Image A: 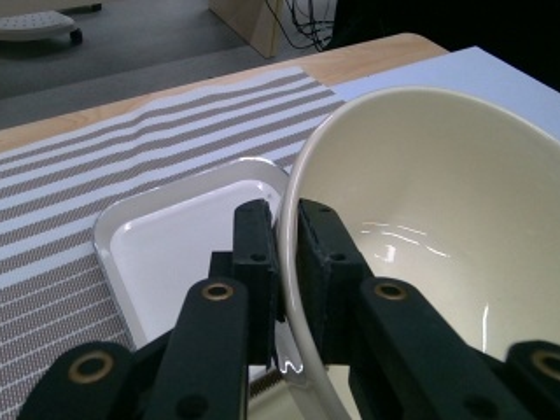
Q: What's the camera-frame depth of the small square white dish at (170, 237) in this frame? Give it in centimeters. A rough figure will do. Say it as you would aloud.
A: twenty-six centimetres
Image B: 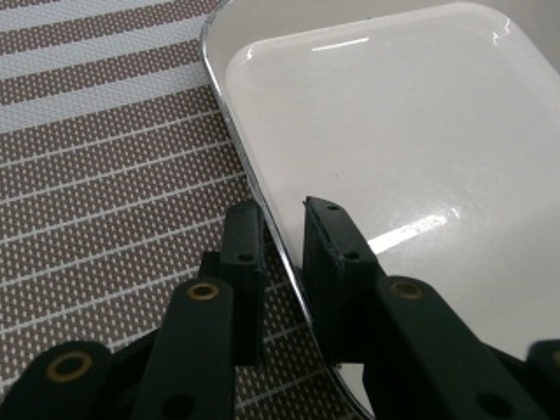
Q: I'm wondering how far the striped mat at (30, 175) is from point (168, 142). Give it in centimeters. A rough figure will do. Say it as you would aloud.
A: four centimetres
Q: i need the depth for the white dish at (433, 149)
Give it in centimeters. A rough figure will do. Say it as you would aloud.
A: fourteen centimetres
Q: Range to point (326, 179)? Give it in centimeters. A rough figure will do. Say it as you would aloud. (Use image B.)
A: twelve centimetres
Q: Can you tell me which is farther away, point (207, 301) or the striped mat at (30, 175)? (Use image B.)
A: the striped mat at (30, 175)
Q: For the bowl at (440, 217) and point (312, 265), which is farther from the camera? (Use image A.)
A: the bowl at (440, 217)
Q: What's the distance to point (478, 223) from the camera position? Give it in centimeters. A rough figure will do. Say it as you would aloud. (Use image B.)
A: thirteen centimetres
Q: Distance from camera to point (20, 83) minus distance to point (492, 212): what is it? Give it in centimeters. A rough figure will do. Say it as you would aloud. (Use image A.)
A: one hundred fifteen centimetres
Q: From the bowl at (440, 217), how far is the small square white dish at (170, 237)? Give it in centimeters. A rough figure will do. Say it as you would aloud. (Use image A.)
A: eighteen centimetres
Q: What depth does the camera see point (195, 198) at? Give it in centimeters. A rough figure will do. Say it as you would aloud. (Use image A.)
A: twenty-nine centimetres
